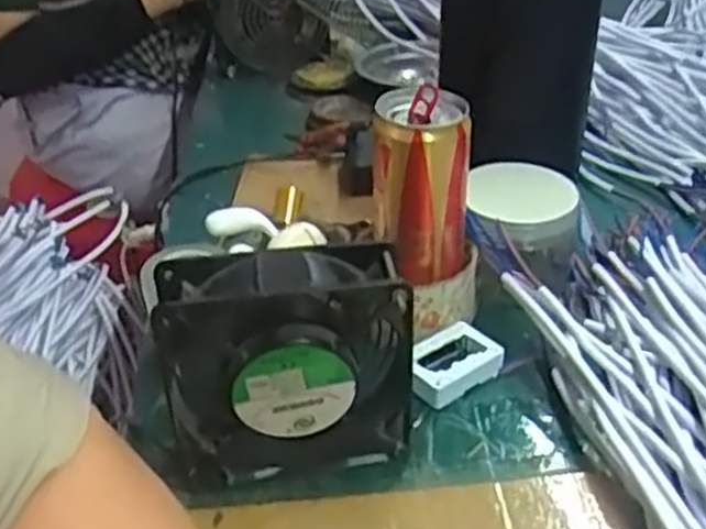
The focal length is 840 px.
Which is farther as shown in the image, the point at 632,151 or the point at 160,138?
the point at 160,138

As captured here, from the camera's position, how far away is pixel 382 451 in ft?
1.483

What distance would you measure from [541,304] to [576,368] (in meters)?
0.054

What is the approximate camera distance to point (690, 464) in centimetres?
41.1

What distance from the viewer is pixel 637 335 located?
50.7 cm

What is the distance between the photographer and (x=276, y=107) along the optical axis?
2.871ft

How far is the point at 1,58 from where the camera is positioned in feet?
3.688

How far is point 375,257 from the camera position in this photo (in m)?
0.422

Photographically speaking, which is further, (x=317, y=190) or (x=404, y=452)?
(x=317, y=190)

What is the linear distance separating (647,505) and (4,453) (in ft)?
0.938

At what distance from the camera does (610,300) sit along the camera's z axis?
0.533 metres

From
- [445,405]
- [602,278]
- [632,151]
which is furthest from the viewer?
[632,151]

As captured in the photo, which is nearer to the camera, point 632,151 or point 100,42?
point 632,151

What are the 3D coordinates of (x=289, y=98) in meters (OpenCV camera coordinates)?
(-0.063, -0.167, 0.865)

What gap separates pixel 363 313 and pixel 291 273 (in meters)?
0.041

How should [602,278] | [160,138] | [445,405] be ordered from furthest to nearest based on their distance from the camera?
[160,138] → [602,278] → [445,405]

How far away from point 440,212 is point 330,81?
390 mm

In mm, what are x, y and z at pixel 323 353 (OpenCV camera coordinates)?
(-14, 43, 411)

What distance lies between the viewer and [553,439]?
467mm

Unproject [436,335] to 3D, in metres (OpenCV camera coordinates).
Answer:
(0.052, 0.045, 0.525)

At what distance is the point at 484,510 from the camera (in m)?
0.421

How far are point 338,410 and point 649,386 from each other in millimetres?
178

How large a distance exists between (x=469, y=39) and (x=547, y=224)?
258 millimetres
